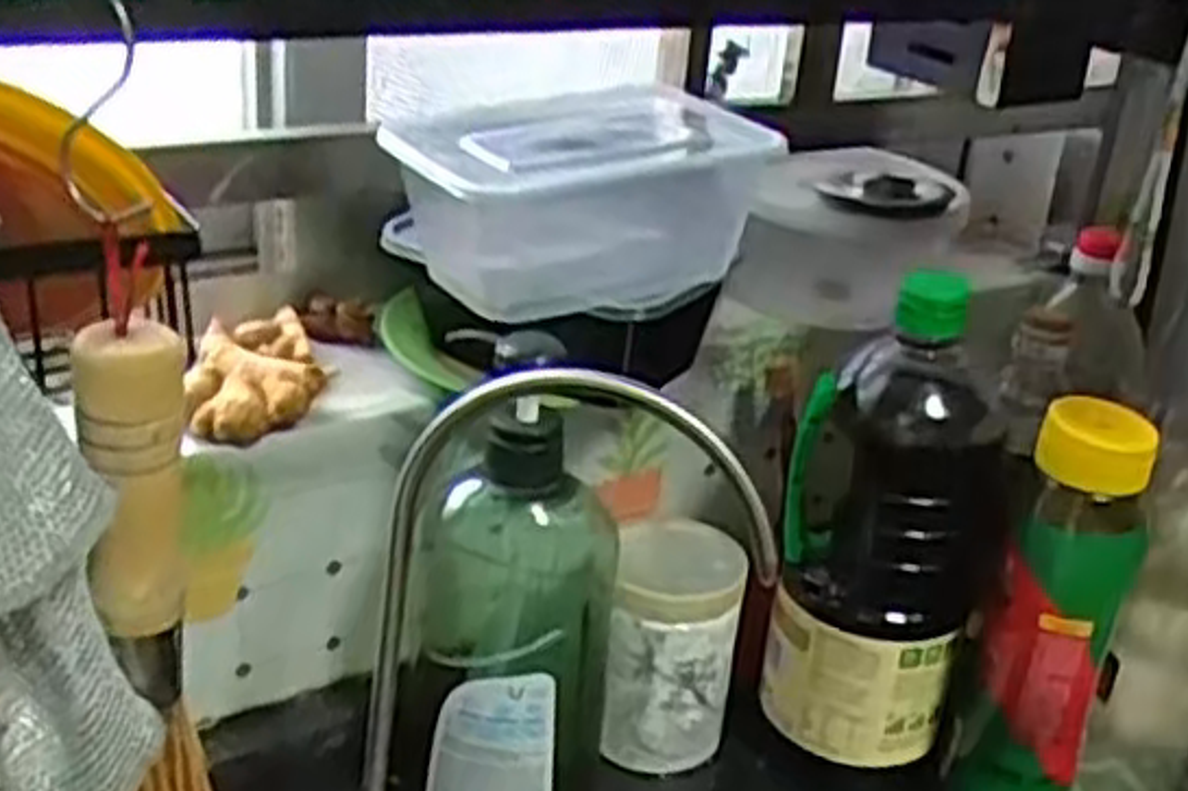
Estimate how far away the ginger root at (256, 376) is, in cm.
65.2
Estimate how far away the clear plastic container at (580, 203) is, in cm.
63.3
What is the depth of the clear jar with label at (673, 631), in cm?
75.0
